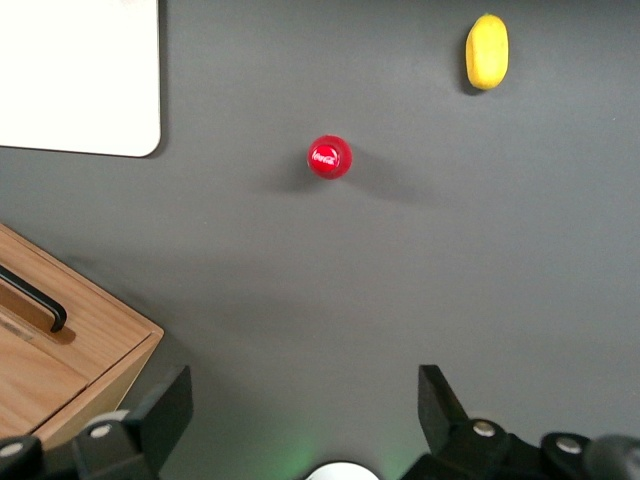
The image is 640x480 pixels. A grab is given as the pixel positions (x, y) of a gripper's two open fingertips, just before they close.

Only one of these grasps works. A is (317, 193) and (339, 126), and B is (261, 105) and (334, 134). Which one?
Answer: A

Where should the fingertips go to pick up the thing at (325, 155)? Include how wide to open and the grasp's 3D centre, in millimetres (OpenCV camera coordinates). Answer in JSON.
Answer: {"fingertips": [[322, 134], [335, 188]], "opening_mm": 57, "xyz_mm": [4, -81, 398]}

